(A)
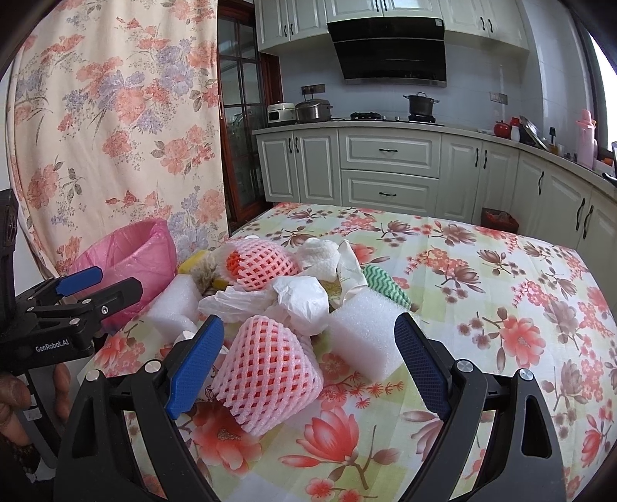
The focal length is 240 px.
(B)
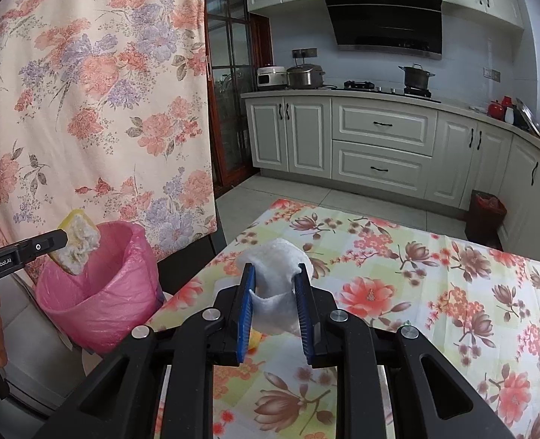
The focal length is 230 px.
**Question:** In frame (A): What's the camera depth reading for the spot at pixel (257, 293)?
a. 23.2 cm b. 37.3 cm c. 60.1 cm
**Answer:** a

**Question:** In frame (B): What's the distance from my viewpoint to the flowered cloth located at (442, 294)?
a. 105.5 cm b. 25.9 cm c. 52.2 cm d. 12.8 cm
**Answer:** b

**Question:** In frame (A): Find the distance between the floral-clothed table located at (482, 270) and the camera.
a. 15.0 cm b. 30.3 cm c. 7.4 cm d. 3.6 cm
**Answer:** b

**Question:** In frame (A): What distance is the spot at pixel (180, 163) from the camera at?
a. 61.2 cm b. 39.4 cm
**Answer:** a

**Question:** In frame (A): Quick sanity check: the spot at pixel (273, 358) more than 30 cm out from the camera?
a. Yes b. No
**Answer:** b

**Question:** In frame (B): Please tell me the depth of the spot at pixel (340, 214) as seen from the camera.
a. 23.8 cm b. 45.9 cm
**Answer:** b

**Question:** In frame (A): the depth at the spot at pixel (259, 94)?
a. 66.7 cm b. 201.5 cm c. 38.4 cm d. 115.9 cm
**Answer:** b

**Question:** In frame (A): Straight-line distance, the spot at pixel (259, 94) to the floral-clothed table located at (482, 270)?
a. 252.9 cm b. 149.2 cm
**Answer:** a

